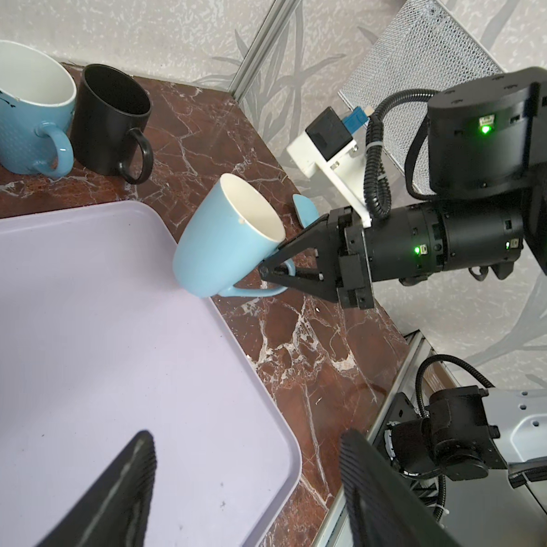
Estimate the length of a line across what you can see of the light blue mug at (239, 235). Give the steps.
Real span ≈ 10.1 cm
Opposite edges: (182, 235), (285, 235)
Apparent span = 285 − 182 = 103 px
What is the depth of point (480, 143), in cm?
19.2
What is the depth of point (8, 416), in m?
0.24
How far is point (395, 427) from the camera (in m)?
0.46
